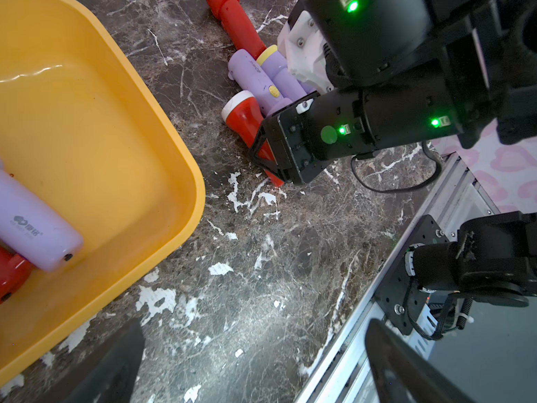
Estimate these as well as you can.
> Before grasping, in my camera's picture, do I need to go up or down to point straight at the yellow tray located at column 36, row 82?
up
> Is the yellow tray located at column 36, row 82 rightward of where the gripper currently is? Write 1 for yes and 0 for no.
0
> With 100 millimetres more along my pointing direction, would I still be short of the yellow tray located at column 36, row 82? Write 1 for yes and 0 for no.
1
